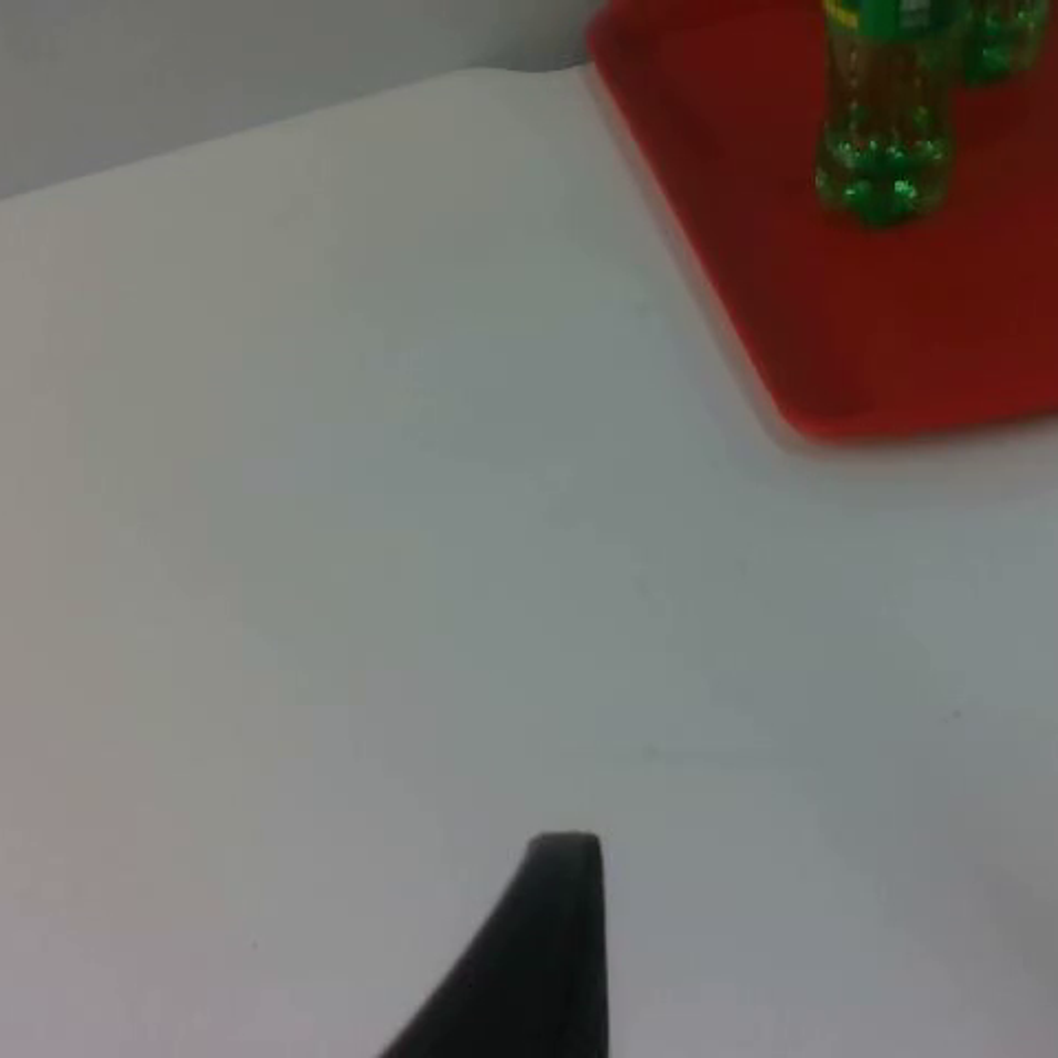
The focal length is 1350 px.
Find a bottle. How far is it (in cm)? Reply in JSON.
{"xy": [891, 49], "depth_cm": 55.6}
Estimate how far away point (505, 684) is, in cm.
48.1
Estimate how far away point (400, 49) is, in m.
0.716
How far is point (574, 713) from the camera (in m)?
0.471
